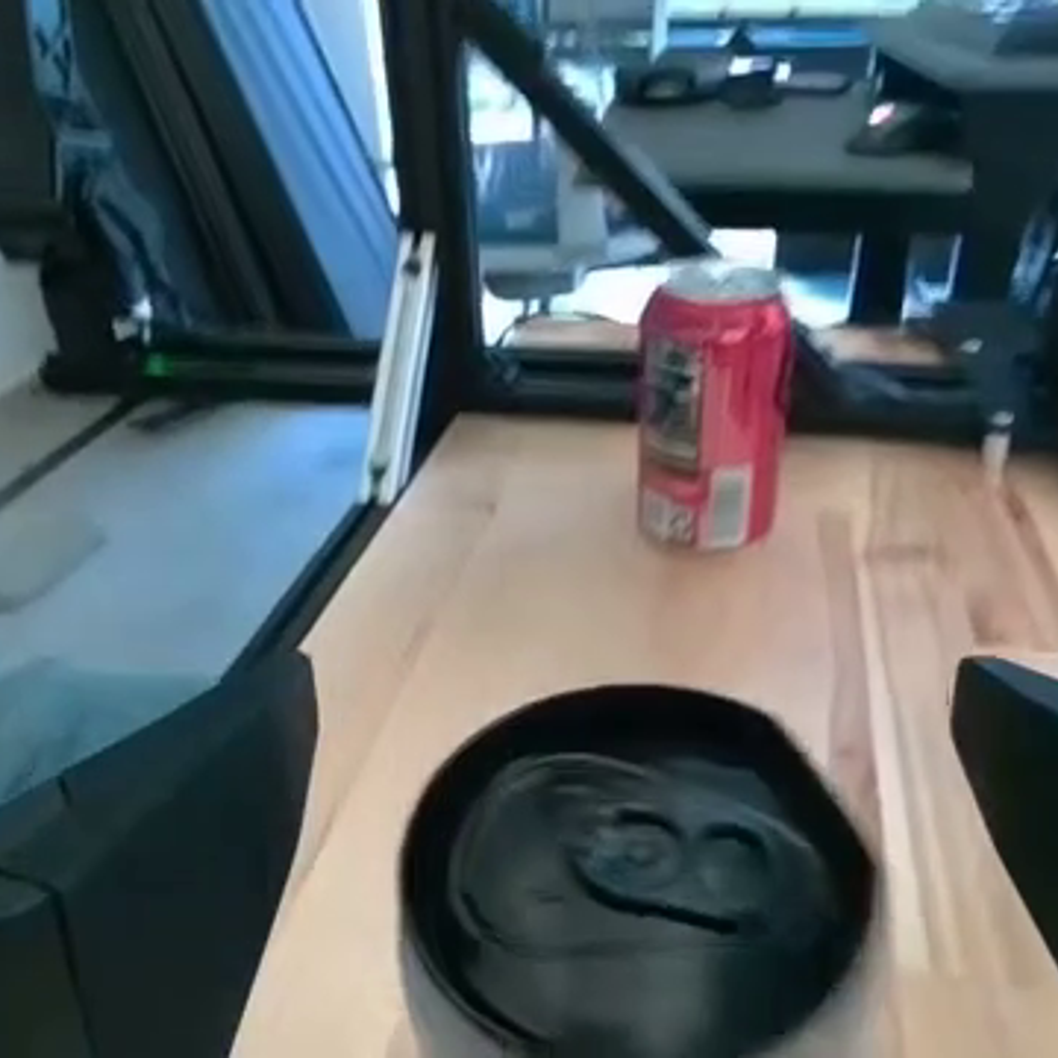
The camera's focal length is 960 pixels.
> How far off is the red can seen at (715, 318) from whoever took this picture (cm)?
38.2 cm
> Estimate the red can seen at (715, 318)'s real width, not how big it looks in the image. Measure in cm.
6.3 cm
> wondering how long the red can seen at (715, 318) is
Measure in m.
0.124 m
